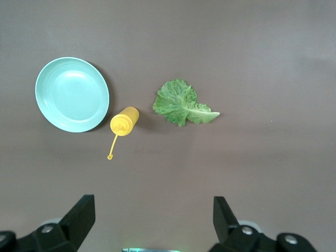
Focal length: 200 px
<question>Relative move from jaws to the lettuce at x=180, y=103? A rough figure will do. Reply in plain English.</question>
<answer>The TCP reaches the lettuce at x=180, y=103 after a tool-frame translation of 2 in to the right, 3 in up and 15 in forward.</answer>
